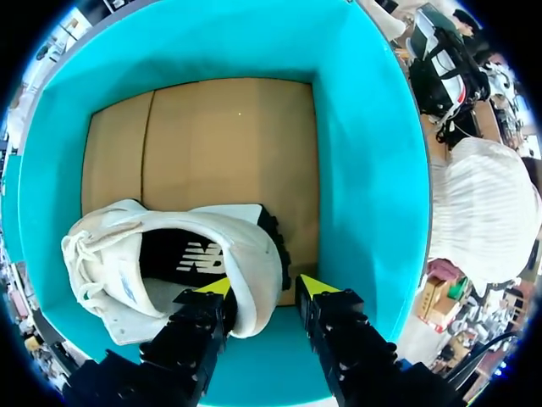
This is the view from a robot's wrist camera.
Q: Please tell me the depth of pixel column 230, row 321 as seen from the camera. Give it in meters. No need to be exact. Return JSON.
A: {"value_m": 0.08}
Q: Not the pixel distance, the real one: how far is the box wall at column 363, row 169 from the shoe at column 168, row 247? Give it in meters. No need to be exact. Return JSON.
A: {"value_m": 0.17}
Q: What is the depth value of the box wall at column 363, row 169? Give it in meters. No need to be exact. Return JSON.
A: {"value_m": 0.11}
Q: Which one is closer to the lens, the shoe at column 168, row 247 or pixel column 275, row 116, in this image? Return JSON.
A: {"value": "shoe at column 168, row 247"}
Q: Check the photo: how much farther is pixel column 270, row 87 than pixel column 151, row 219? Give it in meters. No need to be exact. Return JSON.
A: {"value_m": 0.09}
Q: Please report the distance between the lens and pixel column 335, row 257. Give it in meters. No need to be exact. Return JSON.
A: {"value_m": 0.16}
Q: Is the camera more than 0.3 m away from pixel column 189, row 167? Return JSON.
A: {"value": false}
